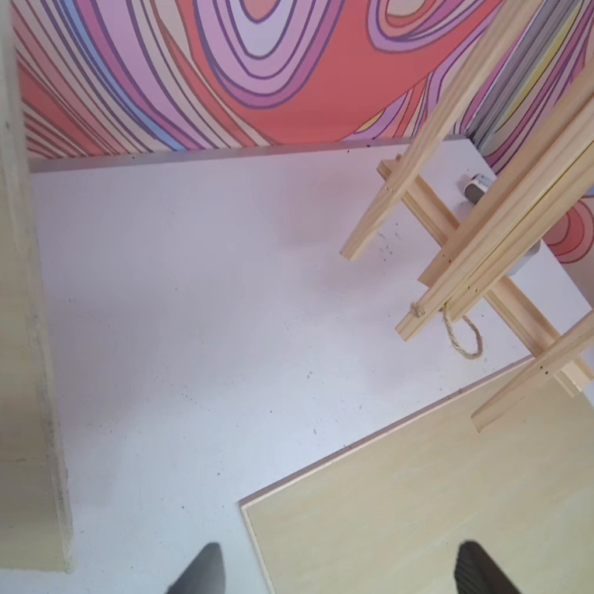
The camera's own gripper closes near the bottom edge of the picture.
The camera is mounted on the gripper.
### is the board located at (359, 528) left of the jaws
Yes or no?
No

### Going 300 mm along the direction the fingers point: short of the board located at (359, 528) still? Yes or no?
No

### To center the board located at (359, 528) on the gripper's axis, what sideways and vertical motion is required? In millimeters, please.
Right 17 mm / down 214 mm

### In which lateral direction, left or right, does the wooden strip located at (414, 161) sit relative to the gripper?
Right

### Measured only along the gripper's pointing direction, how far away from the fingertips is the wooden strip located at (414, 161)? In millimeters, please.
Around 253 mm

